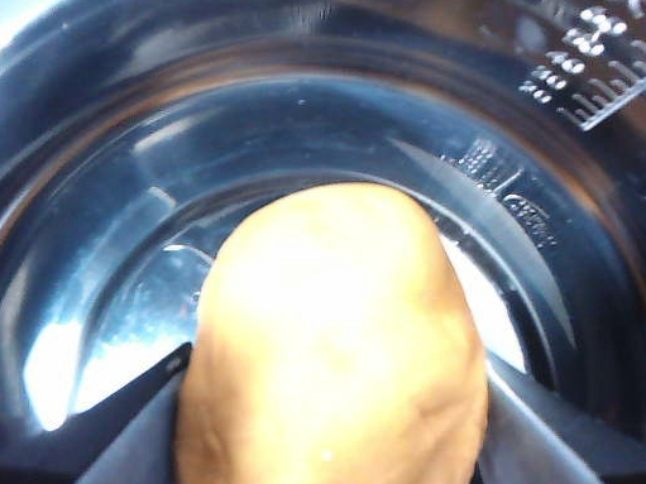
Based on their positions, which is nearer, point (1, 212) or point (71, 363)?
point (1, 212)

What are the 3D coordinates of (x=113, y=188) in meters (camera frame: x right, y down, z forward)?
(-0.054, -0.014, 0.149)

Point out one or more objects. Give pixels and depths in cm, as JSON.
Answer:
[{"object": "orange-brown potato", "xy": [334, 326], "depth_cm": 9.4}]

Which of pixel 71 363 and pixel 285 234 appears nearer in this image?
pixel 285 234

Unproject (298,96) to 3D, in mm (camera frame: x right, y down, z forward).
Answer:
(-6, -35, 136)

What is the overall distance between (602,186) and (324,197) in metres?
0.060

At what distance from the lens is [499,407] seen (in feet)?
0.373

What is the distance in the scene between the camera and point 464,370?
101 millimetres

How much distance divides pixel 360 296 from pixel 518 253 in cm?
7.5

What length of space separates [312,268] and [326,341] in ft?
0.042

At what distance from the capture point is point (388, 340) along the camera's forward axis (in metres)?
0.094

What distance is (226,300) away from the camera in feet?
0.330

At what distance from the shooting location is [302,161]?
15.7 cm

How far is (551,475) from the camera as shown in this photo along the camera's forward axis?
0.094 m

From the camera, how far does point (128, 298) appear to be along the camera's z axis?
0.545 feet

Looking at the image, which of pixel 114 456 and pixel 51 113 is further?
pixel 51 113

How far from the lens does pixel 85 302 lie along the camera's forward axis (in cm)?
16.1

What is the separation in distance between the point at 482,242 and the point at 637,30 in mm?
80
